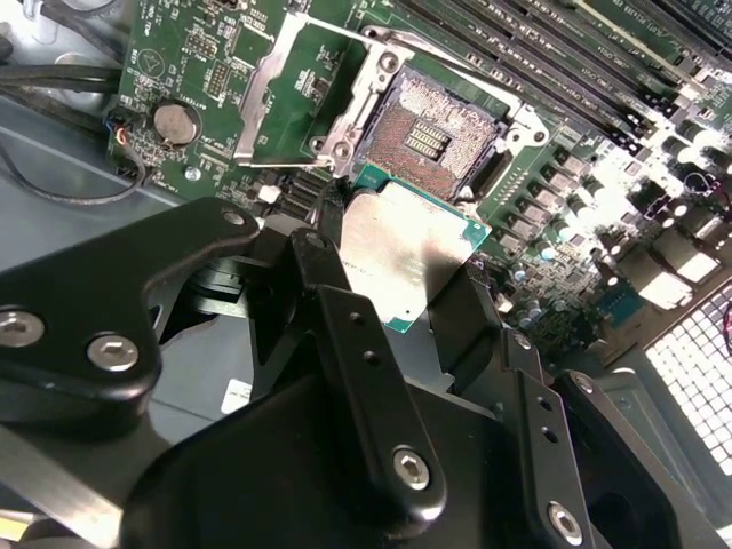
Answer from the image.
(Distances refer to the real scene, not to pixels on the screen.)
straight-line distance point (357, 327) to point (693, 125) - 22.2 centimeters.
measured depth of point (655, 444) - 21.3 centimeters.
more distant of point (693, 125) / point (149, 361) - Point (693, 125).
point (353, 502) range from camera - 6.3 centimeters.
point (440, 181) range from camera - 23.5 centimeters.
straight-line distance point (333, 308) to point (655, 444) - 20.6 centimeters.
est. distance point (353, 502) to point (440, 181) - 19.4 centimeters.
